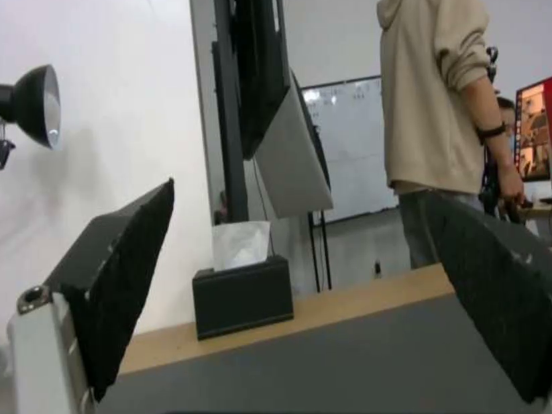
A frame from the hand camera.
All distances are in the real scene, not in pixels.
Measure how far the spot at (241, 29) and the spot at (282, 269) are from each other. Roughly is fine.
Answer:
~66 cm
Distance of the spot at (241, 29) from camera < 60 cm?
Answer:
no
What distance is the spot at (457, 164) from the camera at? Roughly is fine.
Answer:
~114 cm
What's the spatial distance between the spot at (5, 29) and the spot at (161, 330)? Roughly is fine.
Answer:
~66 cm
